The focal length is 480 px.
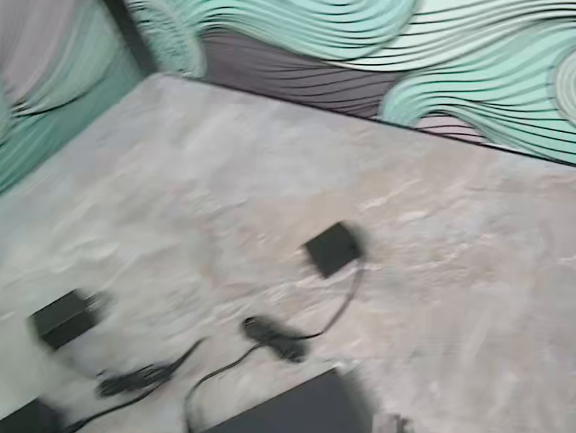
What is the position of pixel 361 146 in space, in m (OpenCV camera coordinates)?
(0.099, -0.083, 0.625)

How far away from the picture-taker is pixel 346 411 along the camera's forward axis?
0.37 metres

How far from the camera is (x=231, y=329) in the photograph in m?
0.49

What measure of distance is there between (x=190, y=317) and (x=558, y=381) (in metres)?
0.35

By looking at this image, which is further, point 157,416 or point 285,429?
point 157,416

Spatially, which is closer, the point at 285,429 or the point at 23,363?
the point at 285,429

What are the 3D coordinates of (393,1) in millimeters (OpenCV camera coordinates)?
(125, -230, 560)

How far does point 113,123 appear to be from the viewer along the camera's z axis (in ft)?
2.69

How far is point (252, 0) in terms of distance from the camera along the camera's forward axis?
0.69 metres

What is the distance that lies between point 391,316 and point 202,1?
52.7 centimetres

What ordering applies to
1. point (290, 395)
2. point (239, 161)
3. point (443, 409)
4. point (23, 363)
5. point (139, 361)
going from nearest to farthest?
point (443, 409) < point (290, 395) < point (139, 361) < point (23, 363) < point (239, 161)

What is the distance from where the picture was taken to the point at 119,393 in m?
0.48

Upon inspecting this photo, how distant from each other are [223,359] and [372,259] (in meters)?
0.17

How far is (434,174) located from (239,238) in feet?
0.77

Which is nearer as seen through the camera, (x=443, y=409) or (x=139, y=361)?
(x=443, y=409)

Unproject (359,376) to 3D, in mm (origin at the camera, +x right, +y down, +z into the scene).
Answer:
(65, 132, 417)

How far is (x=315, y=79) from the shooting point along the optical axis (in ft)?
2.33

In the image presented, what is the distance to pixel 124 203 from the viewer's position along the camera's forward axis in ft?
2.22

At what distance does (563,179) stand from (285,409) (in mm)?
370

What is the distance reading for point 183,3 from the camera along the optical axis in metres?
0.78

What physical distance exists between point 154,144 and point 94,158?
3.45 inches

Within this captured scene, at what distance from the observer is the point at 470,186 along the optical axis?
20.69 inches

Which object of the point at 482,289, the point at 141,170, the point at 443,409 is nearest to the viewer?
the point at 443,409
